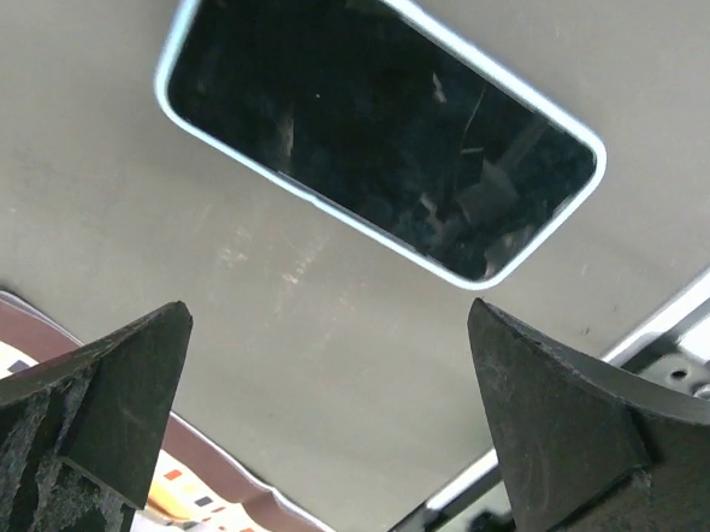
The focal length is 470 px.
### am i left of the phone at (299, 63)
no

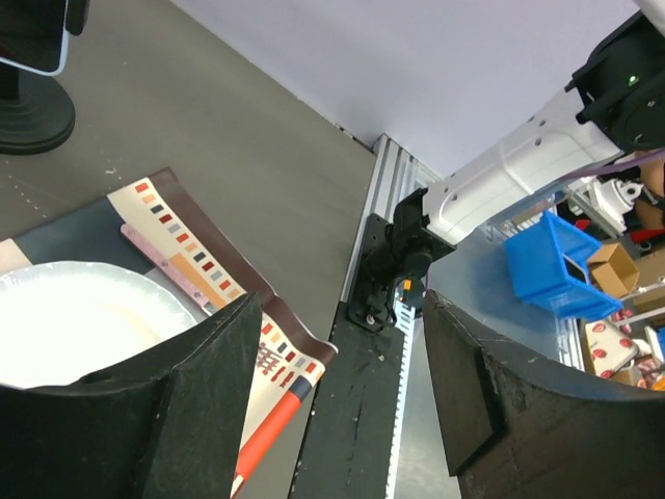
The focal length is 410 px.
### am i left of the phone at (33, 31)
no

